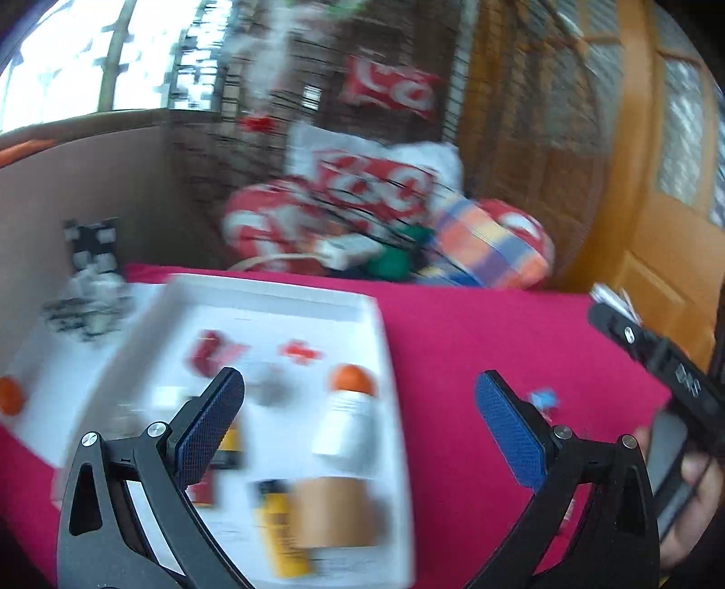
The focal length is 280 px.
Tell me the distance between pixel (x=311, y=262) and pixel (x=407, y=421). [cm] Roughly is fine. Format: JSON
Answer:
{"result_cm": 29}
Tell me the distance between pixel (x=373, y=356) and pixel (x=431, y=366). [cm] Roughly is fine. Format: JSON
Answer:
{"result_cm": 8}
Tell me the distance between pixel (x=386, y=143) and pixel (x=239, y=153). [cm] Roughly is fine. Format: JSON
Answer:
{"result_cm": 56}
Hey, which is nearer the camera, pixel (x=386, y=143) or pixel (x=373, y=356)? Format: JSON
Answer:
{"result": "pixel (x=373, y=356)"}
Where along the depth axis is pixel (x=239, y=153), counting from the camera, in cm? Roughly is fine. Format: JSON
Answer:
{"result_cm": 58}
